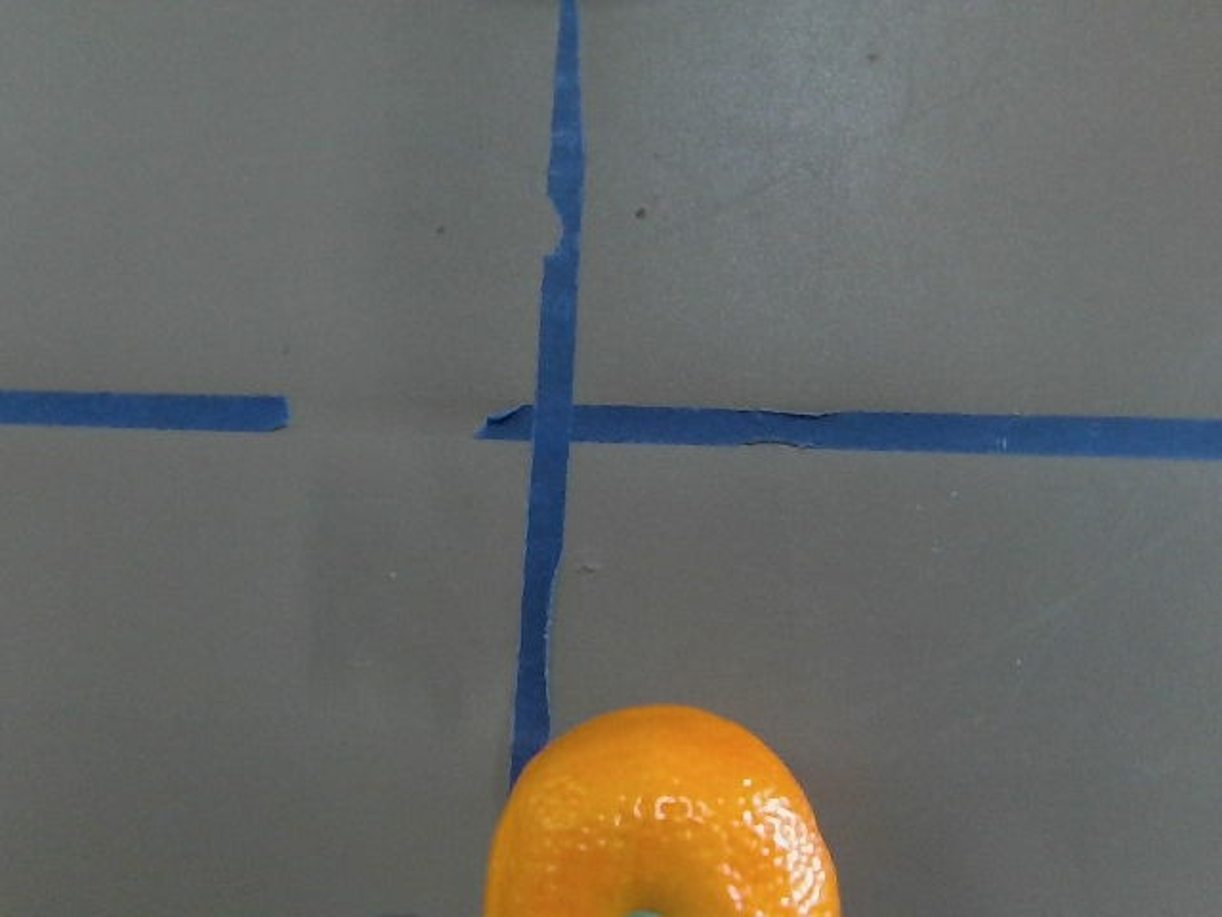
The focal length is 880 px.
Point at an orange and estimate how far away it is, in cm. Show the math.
Position in the image: (659, 810)
Opposite edges: (505, 811), (812, 811)
Size in pixels = 812 - 505 = 307 px
Real size: about 6.4 cm
Distance from the camera = focal length * real size / size in pixels = 880 * 6.4 / 307 = 18.3 cm
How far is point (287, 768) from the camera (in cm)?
23.0
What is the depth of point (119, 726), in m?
0.236
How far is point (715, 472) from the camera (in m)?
0.229
